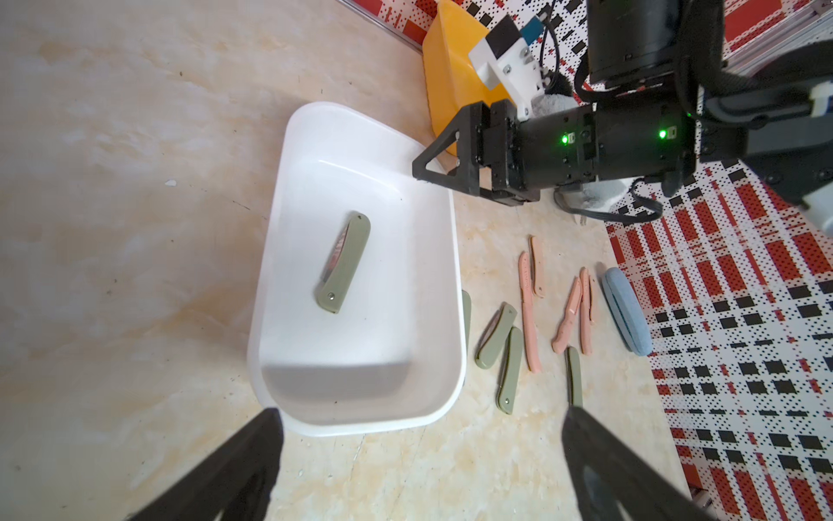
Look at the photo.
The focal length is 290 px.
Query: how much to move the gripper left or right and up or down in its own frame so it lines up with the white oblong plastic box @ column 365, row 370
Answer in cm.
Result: left by 4.8 and down by 11.5
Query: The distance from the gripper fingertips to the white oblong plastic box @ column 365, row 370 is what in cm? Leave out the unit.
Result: 18.0
